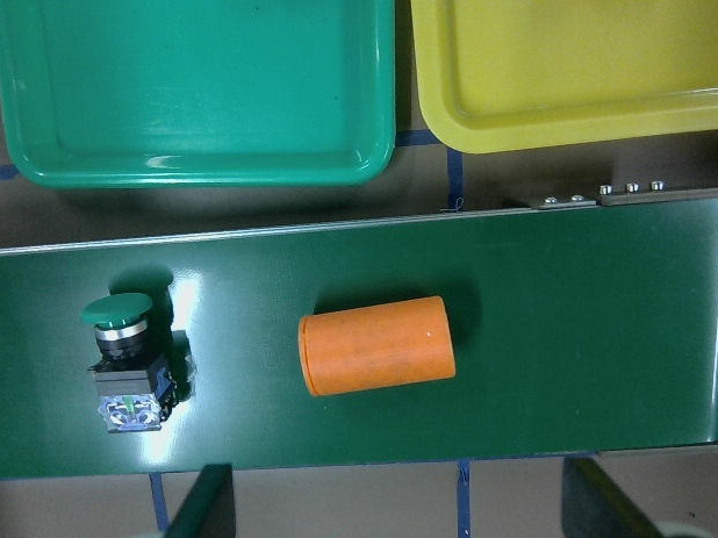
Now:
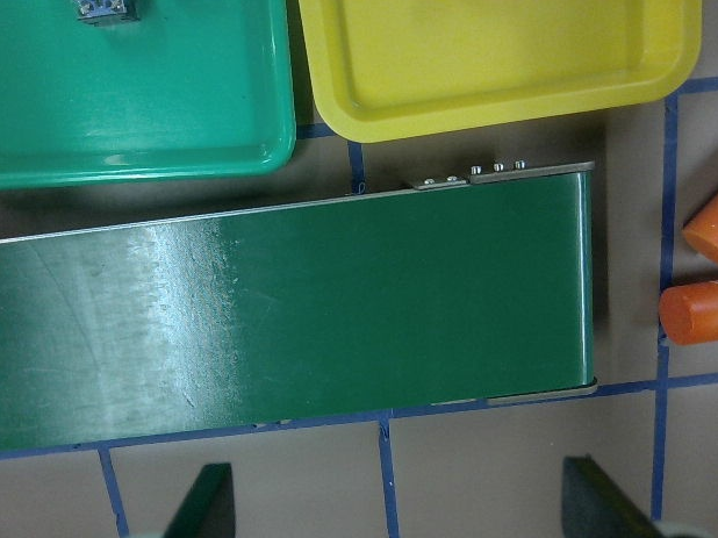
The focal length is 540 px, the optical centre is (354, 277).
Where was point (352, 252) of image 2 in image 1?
[457, 277]
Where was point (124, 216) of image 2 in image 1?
[197, 224]
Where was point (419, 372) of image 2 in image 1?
[523, 416]
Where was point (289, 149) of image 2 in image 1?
[386, 157]
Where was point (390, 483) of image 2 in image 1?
[466, 532]
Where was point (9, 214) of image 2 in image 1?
[72, 215]
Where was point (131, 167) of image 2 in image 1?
[208, 171]
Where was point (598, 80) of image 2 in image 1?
out of view
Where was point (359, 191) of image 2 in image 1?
[456, 207]
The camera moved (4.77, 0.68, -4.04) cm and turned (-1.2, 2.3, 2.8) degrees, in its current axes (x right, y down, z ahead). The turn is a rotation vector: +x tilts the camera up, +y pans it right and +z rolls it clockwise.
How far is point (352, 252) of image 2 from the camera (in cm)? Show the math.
Match in image 1: (457, 277)
Lens distortion: small
Corrected for the turn = (457, 277) rotated by (1.2, -2.3, -2.8) degrees = (434, 261)
Disparity in x = 434 - 352 = 82 px
Pixels from centre = 434 - 354 = 80 px
Depth = (focal length * move right - pixels from centre * move ahead) / disparity = (540 * 4.77 - 80 * (-4.04)) / 82 = (2575.8 - (-323.2)) / 82 = 2899 / 82 = 35.4 cm
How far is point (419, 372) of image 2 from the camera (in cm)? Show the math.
Match in image 1: (523, 416)
Lens distortion: small
Corrected for the turn = (523, 416) rotated by (1.2, -2.3, -2.8) degrees = (505, 395)
Disparity in x = 505 - 419 = 86 px
Pixels from centre = 505 - 354 = 151 px
Depth = (focal length * move right - pixels from centre * move ahead) / disparity = (540 * 4.77 - 151 * (-4.04)) / 86 = (2575.8 - (-610.04)) / 86 = 3185.84 / 86 = 37.0 cm
